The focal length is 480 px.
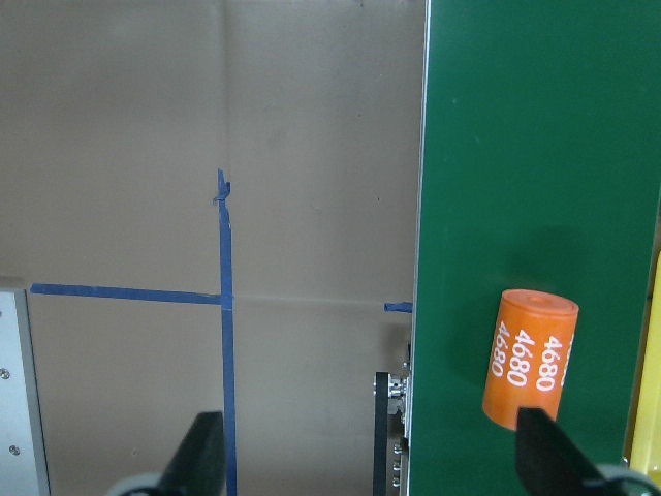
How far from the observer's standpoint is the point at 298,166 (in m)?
0.390

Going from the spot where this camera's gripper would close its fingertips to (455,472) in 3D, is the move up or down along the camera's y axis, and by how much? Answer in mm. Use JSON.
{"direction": "down", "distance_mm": 105}

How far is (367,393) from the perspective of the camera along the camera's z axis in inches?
16.61

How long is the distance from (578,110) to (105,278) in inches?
15.52

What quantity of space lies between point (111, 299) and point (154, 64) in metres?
0.207

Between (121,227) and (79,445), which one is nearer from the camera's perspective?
(121,227)

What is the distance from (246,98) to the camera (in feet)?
1.261

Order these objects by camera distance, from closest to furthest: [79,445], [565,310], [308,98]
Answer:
[565,310] → [308,98] → [79,445]

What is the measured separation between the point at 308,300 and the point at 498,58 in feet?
0.768

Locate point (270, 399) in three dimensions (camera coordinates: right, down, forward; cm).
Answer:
(-5.7, 13.7, 43.4)

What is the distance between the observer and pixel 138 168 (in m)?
0.406

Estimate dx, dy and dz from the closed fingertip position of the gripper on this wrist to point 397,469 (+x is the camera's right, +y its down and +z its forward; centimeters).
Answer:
(3.7, 10.8, 20.0)

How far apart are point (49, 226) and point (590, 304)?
1.438 feet

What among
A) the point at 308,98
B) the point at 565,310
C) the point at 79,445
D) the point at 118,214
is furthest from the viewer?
the point at 79,445

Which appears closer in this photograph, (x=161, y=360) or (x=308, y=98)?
(x=308, y=98)

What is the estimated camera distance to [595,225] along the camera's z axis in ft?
1.002

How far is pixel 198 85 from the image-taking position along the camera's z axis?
1.268 feet

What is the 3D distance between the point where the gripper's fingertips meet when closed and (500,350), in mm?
173

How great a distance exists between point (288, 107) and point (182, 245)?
0.486ft

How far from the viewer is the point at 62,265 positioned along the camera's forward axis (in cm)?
43.1

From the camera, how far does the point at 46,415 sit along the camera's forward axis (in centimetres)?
46.3

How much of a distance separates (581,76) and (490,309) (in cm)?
15.5

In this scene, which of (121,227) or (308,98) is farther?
(121,227)

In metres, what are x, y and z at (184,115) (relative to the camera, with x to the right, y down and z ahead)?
(-0.121, -0.109, 0.393)

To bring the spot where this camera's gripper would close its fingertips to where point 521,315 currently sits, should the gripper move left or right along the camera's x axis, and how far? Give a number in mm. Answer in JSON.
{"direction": "right", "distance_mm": 101}

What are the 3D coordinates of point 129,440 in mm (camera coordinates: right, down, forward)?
(-194, 184, 459)

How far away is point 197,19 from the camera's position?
37.6cm
